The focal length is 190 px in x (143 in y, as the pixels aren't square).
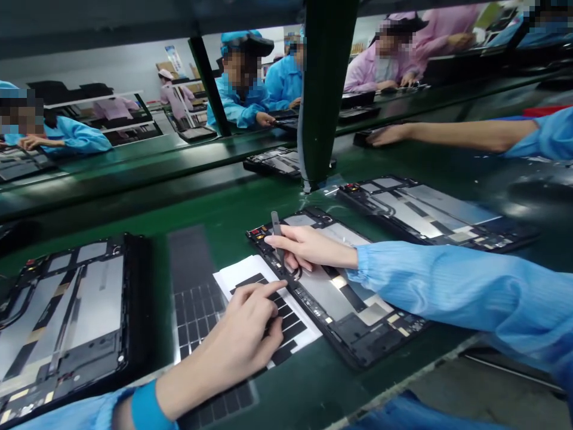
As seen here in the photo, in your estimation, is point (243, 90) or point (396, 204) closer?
point (396, 204)

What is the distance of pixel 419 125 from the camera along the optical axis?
53.0 cm

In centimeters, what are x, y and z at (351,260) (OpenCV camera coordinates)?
(7.0, 6.7, 22.0)

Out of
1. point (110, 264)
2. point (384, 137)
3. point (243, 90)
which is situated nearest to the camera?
point (110, 264)

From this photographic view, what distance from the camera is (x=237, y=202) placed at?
45.0cm

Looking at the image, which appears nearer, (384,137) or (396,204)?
(396,204)

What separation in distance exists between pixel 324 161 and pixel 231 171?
34.4 cm

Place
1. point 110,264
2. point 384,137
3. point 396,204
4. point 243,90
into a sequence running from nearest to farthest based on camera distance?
1. point 110,264
2. point 396,204
3. point 384,137
4. point 243,90

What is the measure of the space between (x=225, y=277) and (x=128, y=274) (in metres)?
0.135

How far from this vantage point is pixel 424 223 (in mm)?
325

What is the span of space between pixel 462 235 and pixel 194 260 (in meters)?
0.409

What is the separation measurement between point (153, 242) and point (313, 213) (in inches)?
12.44

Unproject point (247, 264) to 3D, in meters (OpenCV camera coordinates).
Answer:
(-0.063, 0.104, 0.289)

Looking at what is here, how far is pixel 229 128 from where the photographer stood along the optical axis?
85.1 centimetres

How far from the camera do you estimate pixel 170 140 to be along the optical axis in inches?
87.04

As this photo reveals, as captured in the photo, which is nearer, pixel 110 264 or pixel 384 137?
pixel 110 264

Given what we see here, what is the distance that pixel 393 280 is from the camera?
0.193 m

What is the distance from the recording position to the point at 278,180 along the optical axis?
1.719 ft

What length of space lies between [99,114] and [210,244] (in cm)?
434.3

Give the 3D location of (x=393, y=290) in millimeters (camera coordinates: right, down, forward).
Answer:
(103, 98, 199)

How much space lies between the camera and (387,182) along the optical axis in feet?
1.402

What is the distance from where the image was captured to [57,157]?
72.5 centimetres

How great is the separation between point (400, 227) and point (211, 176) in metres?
0.543
